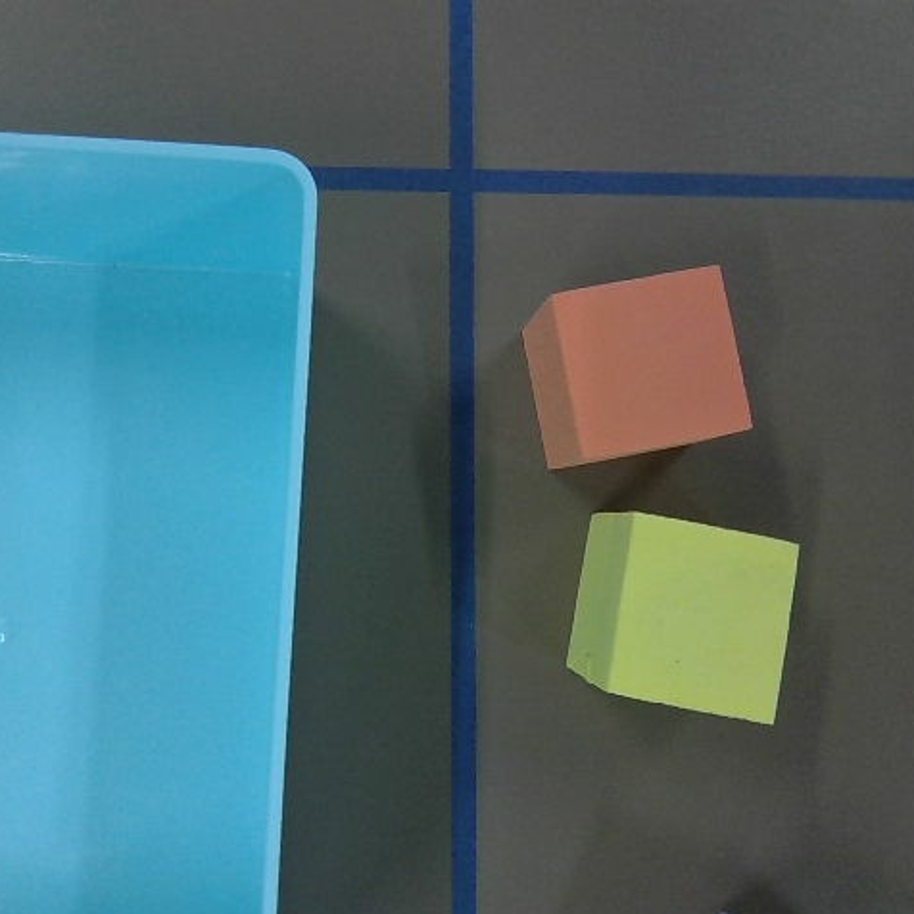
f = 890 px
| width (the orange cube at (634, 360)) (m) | 0.08 |
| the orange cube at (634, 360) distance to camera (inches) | 12 |
